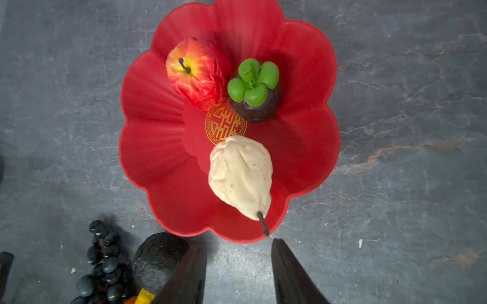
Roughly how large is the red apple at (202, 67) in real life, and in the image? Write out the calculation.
Physical size ≈ 5.8 cm
Edge pixels: (181, 94), (217, 49)
Size in pixels = √((217 - 181)² + (94 - 49)²) = 58 px
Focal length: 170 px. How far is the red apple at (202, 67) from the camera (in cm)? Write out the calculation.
Depth = focal length × physical size / size in pixels = 170 × 5.8 / 58 = 17.0 cm
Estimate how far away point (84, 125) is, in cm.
30.3
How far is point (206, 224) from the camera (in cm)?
18.0
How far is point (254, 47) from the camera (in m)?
0.20
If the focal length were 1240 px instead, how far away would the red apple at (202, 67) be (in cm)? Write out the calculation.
Depth = focal length × physical size / size in pixels = 1240 × 5.8 / 58 = 124.0 cm
